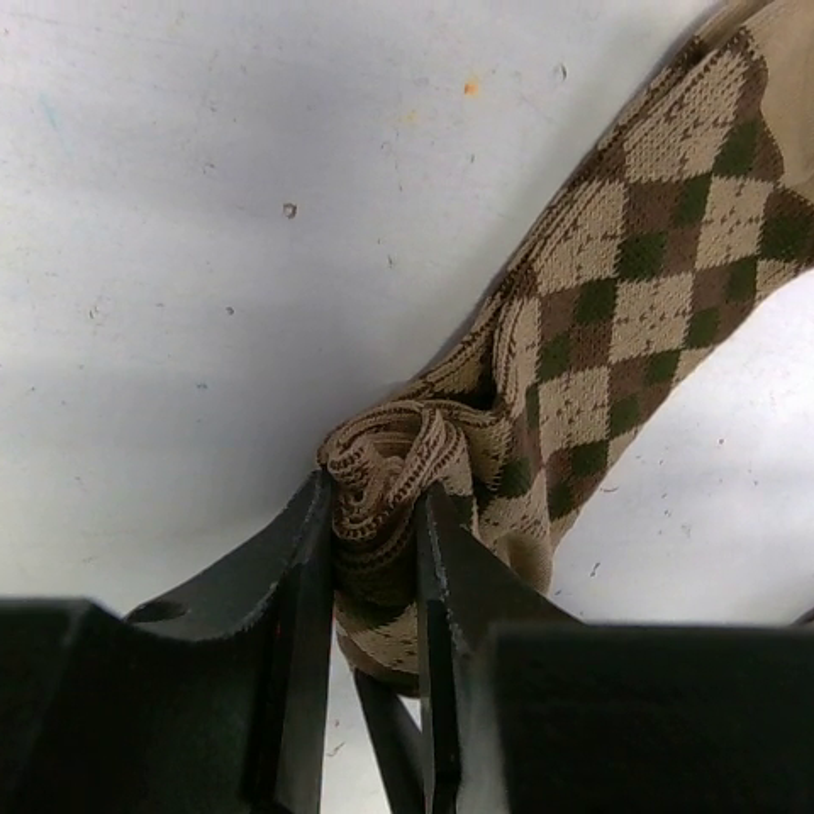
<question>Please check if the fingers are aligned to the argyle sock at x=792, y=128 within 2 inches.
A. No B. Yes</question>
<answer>A</answer>
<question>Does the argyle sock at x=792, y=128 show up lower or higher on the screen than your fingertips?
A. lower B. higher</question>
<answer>B</answer>
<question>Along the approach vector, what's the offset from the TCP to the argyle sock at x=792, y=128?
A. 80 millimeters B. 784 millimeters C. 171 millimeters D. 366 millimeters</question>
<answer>A</answer>
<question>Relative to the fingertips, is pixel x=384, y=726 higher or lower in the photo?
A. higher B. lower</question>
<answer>B</answer>
